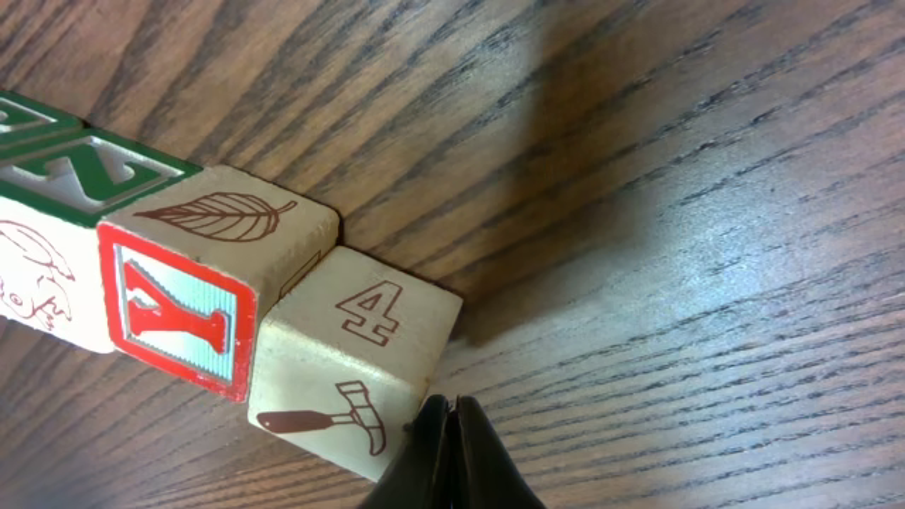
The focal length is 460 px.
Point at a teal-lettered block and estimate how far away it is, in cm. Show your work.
Pixel: (79, 171)
Endpoints: (33, 325), (109, 135)
Span in pixels = √((109 - 33)² + (325 - 135)²) = 205 px
Real span ≈ 4.2 cm
Distance from the camera = focal length · real span / span in pixels = 460 · 4.2 / 205 = 9.4 cm
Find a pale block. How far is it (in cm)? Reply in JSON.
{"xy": [212, 246], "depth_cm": 7.5}
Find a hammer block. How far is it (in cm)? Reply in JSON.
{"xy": [354, 337], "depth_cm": 8.0}
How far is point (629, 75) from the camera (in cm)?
7.5
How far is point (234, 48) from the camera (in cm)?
8.7
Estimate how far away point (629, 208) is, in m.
0.086
